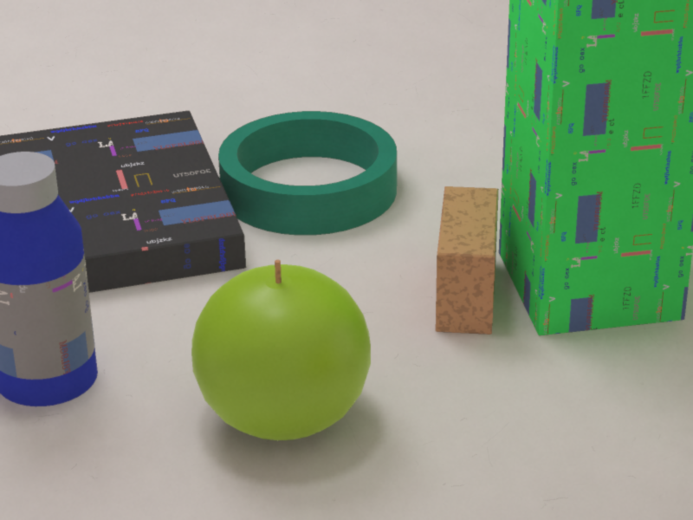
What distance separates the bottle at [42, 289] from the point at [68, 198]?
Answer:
6.1 inches
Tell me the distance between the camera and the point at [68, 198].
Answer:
32.9 inches
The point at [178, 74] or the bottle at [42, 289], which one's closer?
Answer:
The bottle at [42, 289]
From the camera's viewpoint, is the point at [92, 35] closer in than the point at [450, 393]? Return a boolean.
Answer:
False
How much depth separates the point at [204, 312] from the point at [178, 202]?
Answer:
5.9 inches
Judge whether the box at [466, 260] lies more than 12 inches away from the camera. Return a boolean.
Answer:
True
